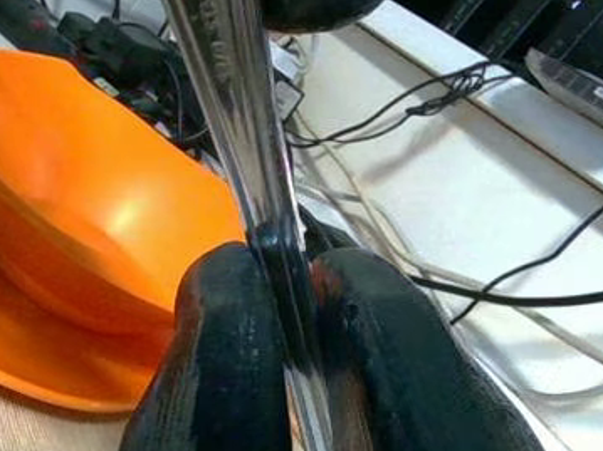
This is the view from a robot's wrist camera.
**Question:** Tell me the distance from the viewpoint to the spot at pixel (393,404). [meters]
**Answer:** 0.064m

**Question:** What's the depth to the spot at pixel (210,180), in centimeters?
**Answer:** 36.3cm

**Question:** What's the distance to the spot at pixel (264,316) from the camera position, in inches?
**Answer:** 2.9in

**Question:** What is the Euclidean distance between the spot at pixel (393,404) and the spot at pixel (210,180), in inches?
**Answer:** 12.1in

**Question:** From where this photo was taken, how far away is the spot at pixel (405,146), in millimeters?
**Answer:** 692mm

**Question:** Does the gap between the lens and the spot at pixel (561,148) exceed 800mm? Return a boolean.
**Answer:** false

